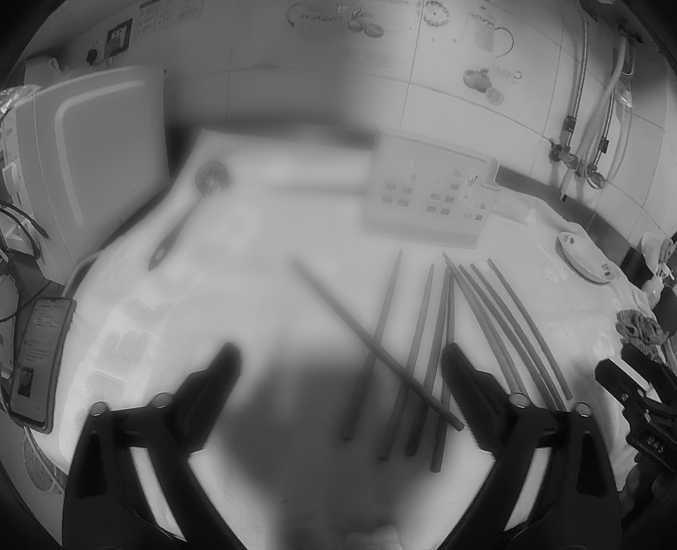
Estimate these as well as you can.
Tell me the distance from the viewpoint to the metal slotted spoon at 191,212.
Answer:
348 millimeters
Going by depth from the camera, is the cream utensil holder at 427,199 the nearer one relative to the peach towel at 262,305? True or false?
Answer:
False
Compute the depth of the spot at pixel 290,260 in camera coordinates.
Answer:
289 millimeters
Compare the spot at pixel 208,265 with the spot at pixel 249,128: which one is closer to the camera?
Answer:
The spot at pixel 208,265
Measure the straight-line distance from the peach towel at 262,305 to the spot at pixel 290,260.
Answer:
72 millimeters
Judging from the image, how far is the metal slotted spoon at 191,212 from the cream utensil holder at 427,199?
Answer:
348 millimeters
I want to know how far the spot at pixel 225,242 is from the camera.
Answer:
303 millimeters
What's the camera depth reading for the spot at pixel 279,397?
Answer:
171 millimeters
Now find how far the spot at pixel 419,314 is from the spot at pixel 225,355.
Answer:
203 millimeters
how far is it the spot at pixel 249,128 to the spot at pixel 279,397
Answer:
435 millimeters
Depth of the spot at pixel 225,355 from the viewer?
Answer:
95 millimeters
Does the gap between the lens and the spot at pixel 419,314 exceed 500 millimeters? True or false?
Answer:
False
